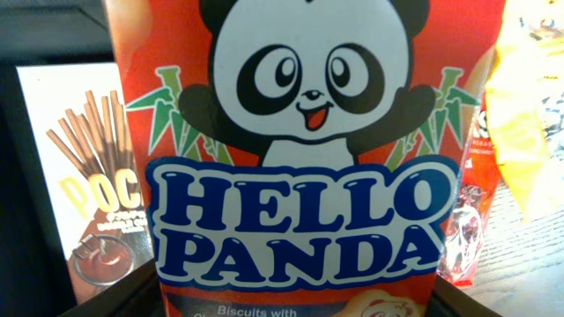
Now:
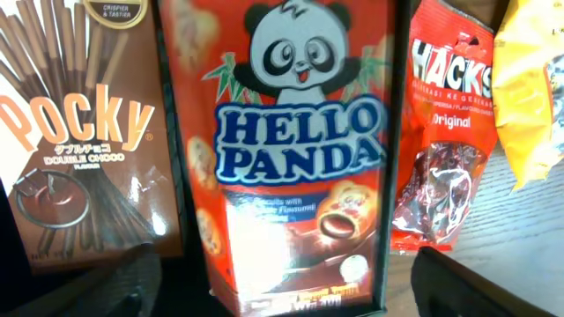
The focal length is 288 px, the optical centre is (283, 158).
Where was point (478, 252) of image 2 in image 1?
[500, 284]
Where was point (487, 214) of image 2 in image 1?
[504, 245]
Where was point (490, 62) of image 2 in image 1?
[483, 107]
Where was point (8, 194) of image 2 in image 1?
[68, 258]
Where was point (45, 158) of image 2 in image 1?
[98, 225]
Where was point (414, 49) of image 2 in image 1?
hidden
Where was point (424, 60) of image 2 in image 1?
hidden
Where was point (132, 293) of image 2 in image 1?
on the gripper
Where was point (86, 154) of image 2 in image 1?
[133, 219]
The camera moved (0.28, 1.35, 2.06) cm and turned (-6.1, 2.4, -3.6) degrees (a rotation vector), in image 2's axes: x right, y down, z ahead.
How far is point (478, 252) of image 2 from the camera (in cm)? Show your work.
Match in image 1: (500, 284)
Lens distortion: small
Without the rotation = (500, 284) rotated by (6.1, -2.4, 3.6) degrees = (467, 258)
Parallax in x = 467 - 478 = -11 px
Pixels from centre = 467 - 283 = 184 px
Depth = (focal length * move right - pixels from centre * move ahead) / parallax = (288 * 0.28 - 184 * 2.06) / (-11) = (80.64 - 379.04) / (-11) = -298.4 / (-11) = 27.1 cm
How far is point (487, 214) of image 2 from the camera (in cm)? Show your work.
Match in image 1: (504, 245)
Lens distortion: small
Without the rotation = (504, 245) rotated by (6.1, -2.4, 3.6) degrees = (475, 223)
Parallax in x = 475 - 487 = -12 px
Pixels from centre = 475 - 283 = 192 px
Depth = (focal length * move right - pixels from centre * move ahead) / parallax = (288 * 0.28 - 192 * 2.06) / (-12) = (80.64 - 395.52) / (-12) = -314.88 / (-12) = 26.2 cm
